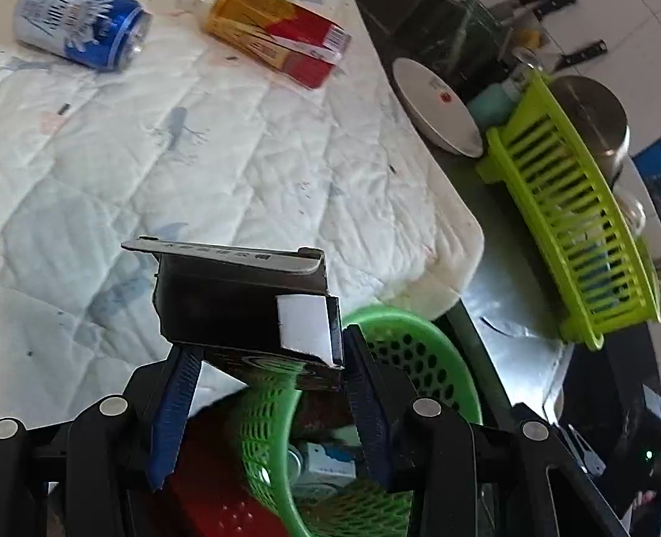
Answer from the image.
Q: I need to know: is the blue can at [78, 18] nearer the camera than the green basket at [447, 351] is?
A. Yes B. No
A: A
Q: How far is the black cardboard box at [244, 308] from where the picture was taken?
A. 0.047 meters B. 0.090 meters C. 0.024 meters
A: B
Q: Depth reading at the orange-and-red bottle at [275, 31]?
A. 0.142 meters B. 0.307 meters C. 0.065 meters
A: B
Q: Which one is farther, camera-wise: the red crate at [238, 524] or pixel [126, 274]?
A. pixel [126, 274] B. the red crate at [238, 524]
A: B
